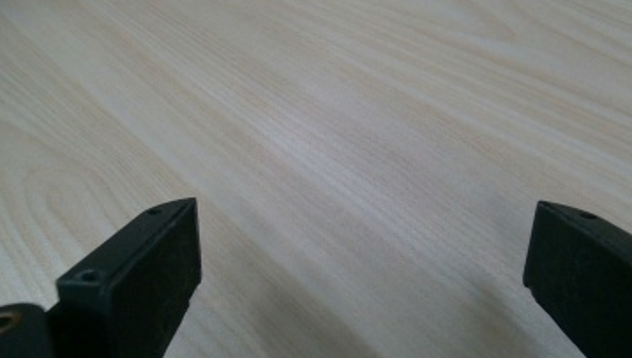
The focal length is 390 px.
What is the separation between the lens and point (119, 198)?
0.140 m

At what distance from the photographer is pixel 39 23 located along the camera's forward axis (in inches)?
7.65

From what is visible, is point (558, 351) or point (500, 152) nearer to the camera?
point (558, 351)

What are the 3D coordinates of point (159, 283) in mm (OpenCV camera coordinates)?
(-29, 19, 71)

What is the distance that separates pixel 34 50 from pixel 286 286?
0.557ft

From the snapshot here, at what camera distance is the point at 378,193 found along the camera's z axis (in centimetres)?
13.0

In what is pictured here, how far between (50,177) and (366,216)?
0.120 m

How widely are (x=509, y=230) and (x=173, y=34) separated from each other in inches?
6.44

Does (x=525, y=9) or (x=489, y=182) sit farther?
(x=525, y=9)

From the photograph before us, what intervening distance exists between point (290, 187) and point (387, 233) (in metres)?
0.037

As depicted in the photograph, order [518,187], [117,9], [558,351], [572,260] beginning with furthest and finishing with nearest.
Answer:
[117,9]
[518,187]
[558,351]
[572,260]

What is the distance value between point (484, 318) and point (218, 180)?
0.319 ft

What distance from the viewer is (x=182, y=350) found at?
0.112m

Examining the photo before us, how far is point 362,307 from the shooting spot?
112 millimetres

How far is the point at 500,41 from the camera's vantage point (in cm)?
15.7

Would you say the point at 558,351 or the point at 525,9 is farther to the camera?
the point at 525,9

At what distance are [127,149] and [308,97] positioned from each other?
2.86 inches

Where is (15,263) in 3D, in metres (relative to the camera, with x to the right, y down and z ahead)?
(-0.102, 0.029, 0.131)

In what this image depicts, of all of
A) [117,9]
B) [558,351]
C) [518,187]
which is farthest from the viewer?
[117,9]

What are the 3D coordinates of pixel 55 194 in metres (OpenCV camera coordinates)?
(-0.096, 0.006, 0.143)

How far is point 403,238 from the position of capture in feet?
0.397

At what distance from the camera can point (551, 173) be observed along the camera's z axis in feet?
0.415

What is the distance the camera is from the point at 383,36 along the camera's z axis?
0.544 ft
